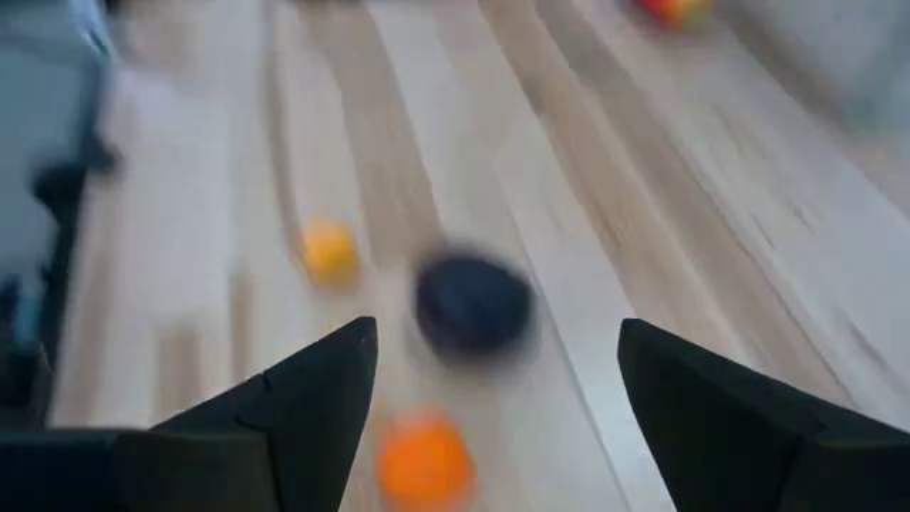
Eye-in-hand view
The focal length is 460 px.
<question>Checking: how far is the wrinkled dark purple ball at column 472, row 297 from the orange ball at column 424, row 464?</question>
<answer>72 mm</answer>
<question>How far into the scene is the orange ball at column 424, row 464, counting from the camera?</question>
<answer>192 mm</answer>
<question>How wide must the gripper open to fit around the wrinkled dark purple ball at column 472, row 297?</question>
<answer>53 mm</answer>
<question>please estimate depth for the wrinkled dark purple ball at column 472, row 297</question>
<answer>200 mm</answer>
